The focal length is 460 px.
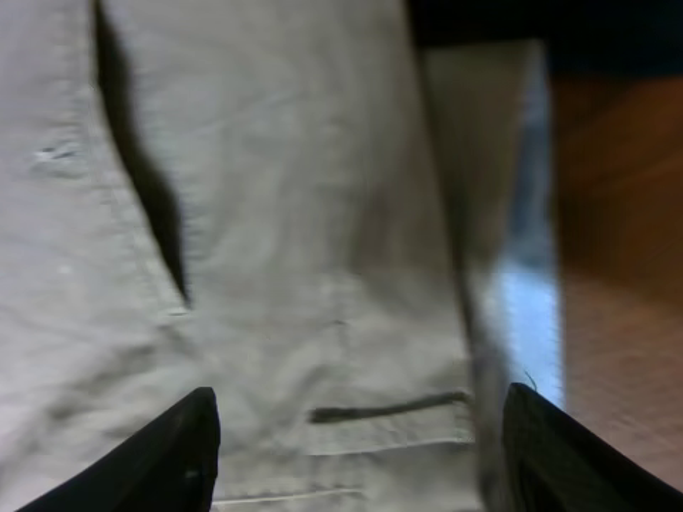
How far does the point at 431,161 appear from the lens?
0.150m

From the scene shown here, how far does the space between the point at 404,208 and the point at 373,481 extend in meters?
0.098

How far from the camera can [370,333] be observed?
160 millimetres

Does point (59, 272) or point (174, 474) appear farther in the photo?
point (59, 272)

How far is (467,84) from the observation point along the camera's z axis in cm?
14.4

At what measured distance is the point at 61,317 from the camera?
0.733ft

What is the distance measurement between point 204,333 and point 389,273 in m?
0.084

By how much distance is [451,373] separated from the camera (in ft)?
0.495

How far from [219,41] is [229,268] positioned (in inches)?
3.38

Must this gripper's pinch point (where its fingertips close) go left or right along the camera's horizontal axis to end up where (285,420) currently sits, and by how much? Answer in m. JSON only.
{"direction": "left", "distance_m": 0.024}

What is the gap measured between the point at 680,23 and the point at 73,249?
0.245m

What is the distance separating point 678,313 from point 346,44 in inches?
5.18

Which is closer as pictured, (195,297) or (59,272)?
(195,297)

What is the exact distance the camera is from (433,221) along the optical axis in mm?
151

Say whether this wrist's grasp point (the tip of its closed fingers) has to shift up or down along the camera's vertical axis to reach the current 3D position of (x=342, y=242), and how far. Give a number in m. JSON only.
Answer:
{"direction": "up", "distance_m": 0.039}

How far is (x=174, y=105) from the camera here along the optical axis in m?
0.187

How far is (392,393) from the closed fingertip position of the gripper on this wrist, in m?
0.067

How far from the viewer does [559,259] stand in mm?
139

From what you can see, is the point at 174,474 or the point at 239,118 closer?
the point at 174,474

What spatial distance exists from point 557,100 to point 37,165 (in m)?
0.230

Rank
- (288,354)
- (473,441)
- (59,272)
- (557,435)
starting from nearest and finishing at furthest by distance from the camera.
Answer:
(557,435) < (473,441) < (288,354) < (59,272)

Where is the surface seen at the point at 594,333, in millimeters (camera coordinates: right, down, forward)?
(77, 24, 137)

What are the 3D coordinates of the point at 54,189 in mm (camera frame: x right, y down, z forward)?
(-136, -31, 222)

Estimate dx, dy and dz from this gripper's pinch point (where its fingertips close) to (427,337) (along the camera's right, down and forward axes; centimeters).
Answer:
(2.6, -0.7, 5.8)

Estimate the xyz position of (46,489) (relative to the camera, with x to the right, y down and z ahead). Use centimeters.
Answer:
(-15.2, 12.1, 24.2)

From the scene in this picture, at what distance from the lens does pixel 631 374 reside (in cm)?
13.3

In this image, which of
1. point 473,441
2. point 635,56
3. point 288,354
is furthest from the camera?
point 288,354
